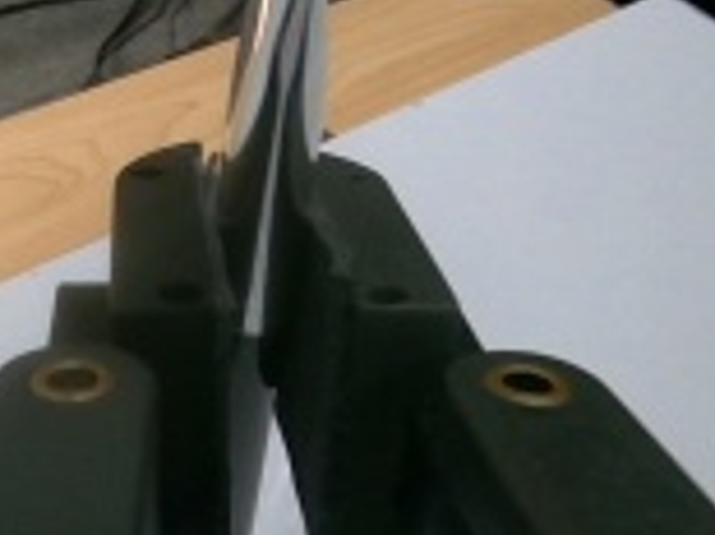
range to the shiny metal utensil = 9.8 cm
